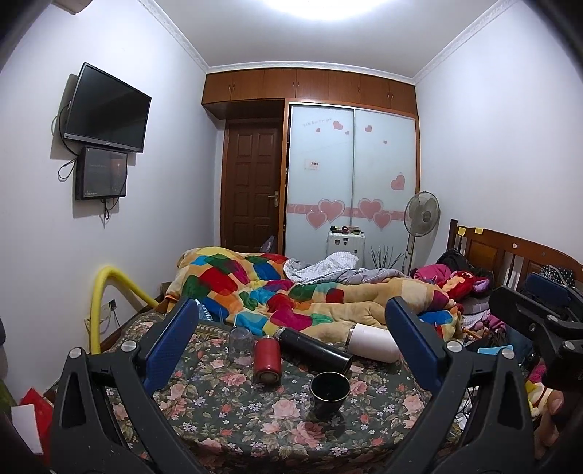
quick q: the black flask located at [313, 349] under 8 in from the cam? No.
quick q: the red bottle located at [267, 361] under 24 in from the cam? Yes.
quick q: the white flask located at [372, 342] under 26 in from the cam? Yes.
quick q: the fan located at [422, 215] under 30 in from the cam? No.
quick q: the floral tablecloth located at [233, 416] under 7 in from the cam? No.
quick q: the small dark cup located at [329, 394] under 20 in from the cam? Yes.
